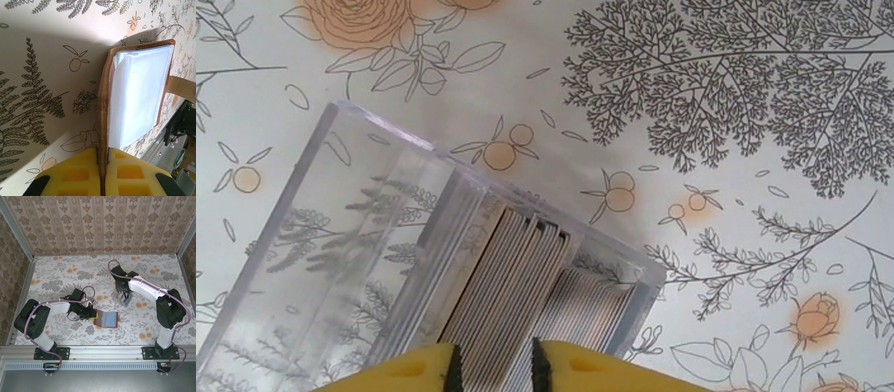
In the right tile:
- In gripper-forward terms, how far away is the credit cards at (520, 266) from the tips, in centimeters? Reply in plain English.
- I'd say 3.8 centimetres.
- how far left or right do the fingers have to go to be in line with the credit cards at (520, 266)
Answer in centimeters. Reply in plain English.
- It's 0.7 centimetres right.
